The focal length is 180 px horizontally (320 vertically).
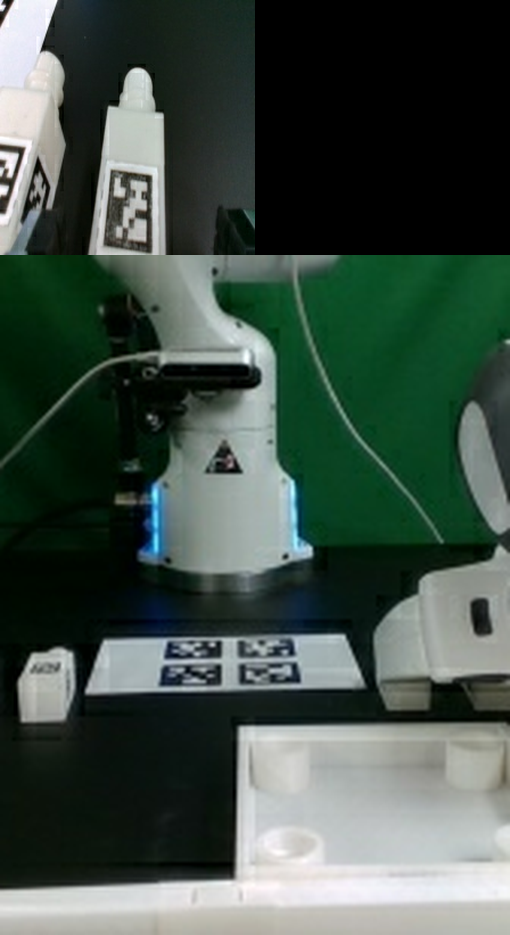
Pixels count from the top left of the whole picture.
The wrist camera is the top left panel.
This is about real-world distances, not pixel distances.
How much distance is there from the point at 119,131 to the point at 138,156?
1.3 centimetres

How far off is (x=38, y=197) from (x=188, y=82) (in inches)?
4.59

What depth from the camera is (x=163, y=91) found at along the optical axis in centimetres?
14.3

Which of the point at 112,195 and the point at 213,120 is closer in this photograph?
the point at 112,195

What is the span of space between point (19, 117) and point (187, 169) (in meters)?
0.100

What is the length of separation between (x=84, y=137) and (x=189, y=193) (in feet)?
0.238

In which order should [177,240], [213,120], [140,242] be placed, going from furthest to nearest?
[213,120] → [177,240] → [140,242]

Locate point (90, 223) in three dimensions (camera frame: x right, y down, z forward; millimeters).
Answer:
(-22, 32, 104)

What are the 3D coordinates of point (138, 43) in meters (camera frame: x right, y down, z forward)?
(0.008, -0.042, 0.165)

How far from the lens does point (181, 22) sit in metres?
0.178

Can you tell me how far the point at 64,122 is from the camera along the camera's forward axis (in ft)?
0.430

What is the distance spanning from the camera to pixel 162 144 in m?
0.090

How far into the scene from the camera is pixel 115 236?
0.072m

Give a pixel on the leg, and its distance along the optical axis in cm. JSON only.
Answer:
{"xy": [134, 148], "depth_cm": 8.8}

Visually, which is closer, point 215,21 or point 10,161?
point 10,161

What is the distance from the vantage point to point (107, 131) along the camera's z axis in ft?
0.302

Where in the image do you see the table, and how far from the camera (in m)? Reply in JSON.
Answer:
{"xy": [205, 68], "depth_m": 0.153}

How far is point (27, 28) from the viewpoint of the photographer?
0.171m

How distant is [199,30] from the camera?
0.569ft
